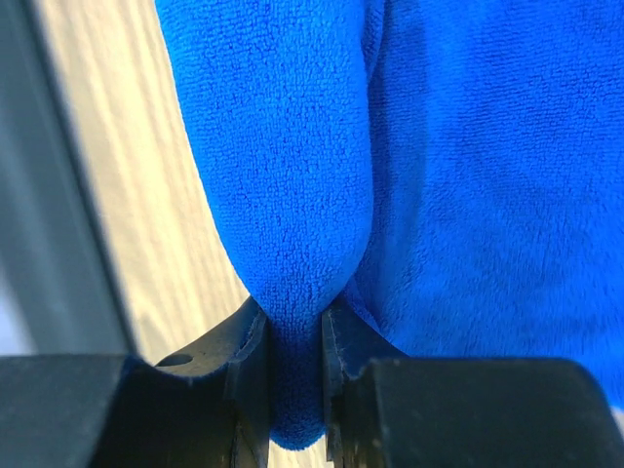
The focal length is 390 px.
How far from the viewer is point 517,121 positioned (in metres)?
0.113

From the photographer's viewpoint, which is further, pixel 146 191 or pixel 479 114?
pixel 146 191

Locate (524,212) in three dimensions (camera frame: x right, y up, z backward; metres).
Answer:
(0.066, 0.008, -0.120)

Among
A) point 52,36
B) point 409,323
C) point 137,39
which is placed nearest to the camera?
point 409,323

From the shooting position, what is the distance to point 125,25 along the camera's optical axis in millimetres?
177

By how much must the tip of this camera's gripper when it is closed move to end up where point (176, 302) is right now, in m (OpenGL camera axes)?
(-0.073, -0.018, -0.069)

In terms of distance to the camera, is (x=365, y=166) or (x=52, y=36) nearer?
(x=365, y=166)

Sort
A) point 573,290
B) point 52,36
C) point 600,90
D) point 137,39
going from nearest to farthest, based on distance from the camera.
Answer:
point 600,90 → point 573,290 → point 137,39 → point 52,36

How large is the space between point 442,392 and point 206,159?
93mm

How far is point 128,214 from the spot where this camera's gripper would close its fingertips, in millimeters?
123

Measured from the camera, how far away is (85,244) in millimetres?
242

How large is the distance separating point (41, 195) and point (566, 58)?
286mm

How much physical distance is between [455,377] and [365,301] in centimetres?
11.2

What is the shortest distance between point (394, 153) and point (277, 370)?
0.078m

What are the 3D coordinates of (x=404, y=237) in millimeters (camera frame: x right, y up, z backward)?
(31, 0, -133)

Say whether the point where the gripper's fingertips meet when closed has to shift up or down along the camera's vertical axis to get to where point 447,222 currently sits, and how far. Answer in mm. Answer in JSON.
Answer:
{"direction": "up", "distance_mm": 24}

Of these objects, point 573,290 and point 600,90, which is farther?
point 573,290

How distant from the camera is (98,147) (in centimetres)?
21.0

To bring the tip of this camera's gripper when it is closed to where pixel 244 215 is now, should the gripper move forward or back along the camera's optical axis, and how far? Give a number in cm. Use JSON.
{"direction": "back", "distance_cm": 3.9}

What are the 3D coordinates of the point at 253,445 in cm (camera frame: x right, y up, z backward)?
(-1.2, -4.2, -7.6)

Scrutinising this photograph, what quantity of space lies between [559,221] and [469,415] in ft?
0.356

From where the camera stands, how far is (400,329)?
0.470 ft

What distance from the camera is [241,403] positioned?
0.204 ft

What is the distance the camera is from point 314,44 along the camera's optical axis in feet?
0.320

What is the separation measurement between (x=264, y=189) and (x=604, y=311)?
0.368 feet

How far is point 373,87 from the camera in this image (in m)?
0.123

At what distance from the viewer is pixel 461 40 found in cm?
11.2
